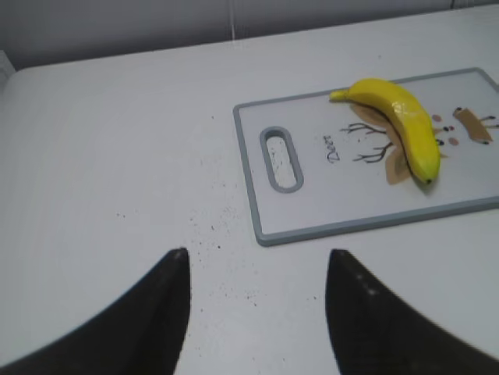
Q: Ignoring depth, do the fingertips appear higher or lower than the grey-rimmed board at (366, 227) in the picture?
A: lower
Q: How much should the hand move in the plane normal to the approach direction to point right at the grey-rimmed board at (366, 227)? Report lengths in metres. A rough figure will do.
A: right 0.12; down 0.12
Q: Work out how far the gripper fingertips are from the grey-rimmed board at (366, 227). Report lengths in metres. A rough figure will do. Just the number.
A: 0.31
